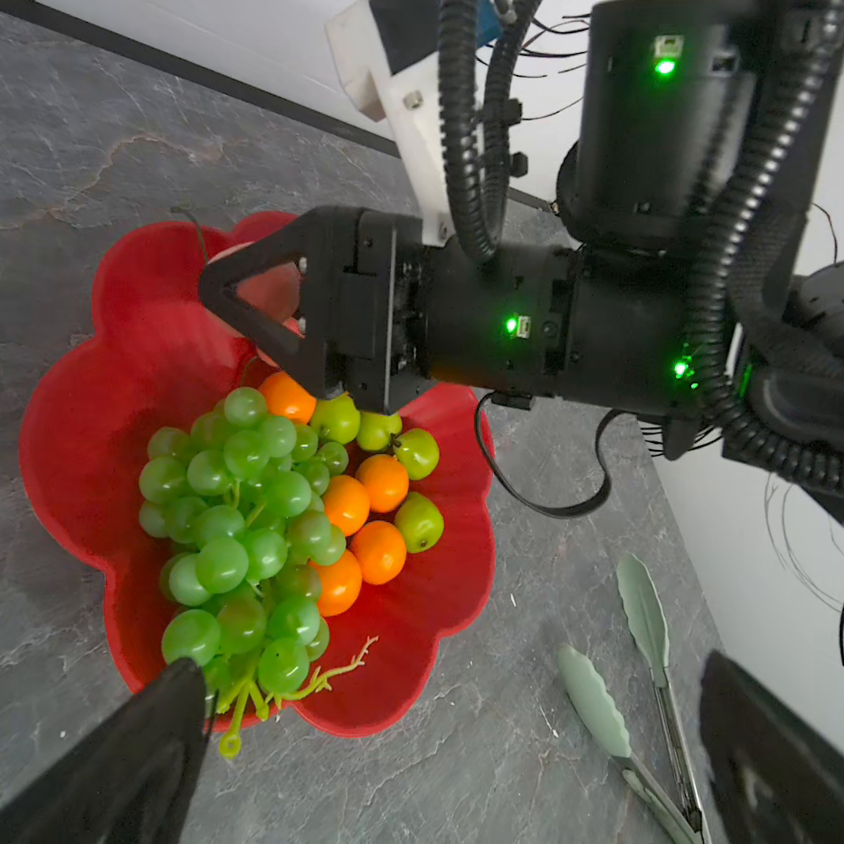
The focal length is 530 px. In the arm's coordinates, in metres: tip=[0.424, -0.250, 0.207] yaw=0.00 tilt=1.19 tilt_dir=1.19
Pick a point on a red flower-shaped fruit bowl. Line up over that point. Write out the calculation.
Red flower-shaped fruit bowl: pixel (87, 429)
Where the gripper would land: (114, 723)
Gap right in the picture ≈ -0.049 m
Gap up in the picture ≈ 0.093 m
Picture right, in the arm's axes = (cos(yaw), sin(yaw)) = (cos(0.00), sin(0.00)) = (1.000, 0.000)
Picture up, in the arm's axes = (-sin(yaw), cos(yaw)) = (0.000, 1.000)
Move = gap right × picture right + gap up × picture up = -0.049 × (1.000, 0.000) + 0.093 × (0.000, 1.000) = (-0.049, 0.093) m
Target = tip + move = (0.424, -0.250) + (-0.049, 0.093) = (0.375, -0.157) m
Distance to move = √((-0.049)² + 0.093²) = 0.105 m
Lined up already (within 0.02 m)? 0.105 ≥ 0.02, so no
